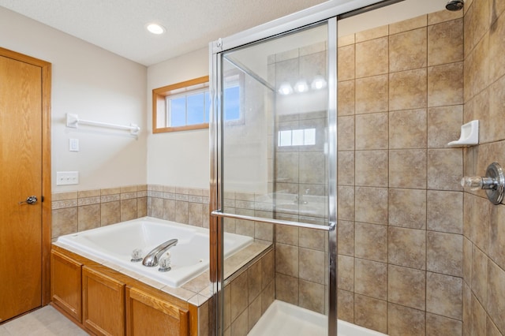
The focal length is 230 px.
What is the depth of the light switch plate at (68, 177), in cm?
221.7
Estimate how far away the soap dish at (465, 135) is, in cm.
122.0
